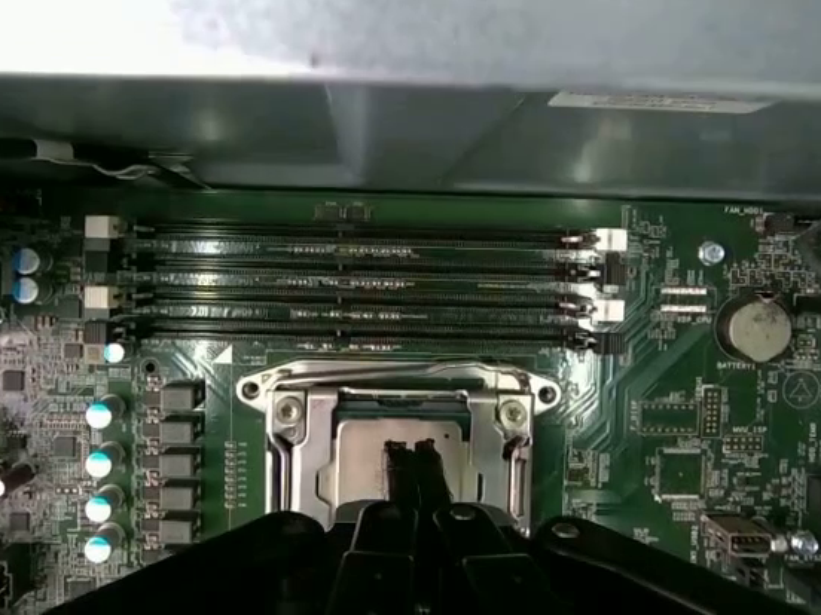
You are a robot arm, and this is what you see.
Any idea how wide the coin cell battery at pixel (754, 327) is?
Around 23 mm, I'd say.
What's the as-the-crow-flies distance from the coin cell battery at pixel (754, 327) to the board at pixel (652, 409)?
The distance is about 41 mm.
